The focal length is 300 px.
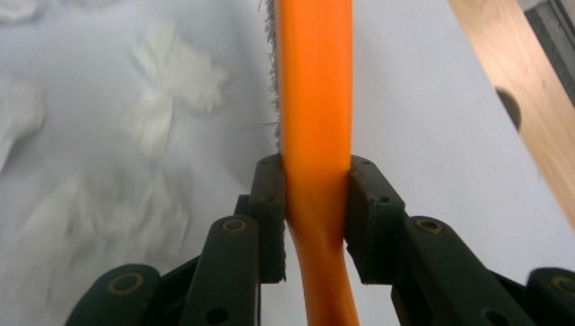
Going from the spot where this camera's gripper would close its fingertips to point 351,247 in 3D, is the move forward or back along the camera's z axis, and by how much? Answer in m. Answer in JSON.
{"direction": "back", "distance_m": 0.023}

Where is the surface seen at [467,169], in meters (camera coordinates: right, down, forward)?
(0.137, 0.005, 0.224)

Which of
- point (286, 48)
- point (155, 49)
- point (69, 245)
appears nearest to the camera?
point (286, 48)

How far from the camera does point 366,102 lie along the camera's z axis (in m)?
0.206

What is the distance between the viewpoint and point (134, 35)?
0.558 ft

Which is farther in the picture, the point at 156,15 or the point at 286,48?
the point at 156,15

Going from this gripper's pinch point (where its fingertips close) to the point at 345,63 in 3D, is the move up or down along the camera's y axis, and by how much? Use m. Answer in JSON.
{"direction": "up", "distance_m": 0.035}

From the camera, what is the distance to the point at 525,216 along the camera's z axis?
0.235 m

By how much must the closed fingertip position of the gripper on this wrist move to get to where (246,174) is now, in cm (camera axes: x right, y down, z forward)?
(-3.4, 0.1, 6.9)

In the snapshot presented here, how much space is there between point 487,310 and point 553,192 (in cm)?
30.7

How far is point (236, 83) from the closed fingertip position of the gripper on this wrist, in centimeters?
9.9

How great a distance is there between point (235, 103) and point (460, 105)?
0.172 meters

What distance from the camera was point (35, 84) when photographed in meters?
0.156

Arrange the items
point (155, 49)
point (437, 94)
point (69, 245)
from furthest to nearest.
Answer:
point (437, 94)
point (155, 49)
point (69, 245)

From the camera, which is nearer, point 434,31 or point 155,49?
point 155,49

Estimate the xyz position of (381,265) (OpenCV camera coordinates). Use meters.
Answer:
(0.025, 0.027, 0.078)

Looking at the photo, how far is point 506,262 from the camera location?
22.7cm

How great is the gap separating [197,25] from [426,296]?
0.184m

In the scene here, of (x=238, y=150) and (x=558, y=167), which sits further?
(x=558, y=167)

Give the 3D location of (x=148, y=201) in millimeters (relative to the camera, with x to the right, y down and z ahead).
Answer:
(-78, 22, 167)

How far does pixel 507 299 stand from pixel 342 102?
0.195ft

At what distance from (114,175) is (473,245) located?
25.0 centimetres

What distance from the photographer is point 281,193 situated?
81mm

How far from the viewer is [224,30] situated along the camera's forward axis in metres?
0.183

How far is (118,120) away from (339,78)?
0.136 meters

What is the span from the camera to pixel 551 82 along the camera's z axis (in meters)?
0.280

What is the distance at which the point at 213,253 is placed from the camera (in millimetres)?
62
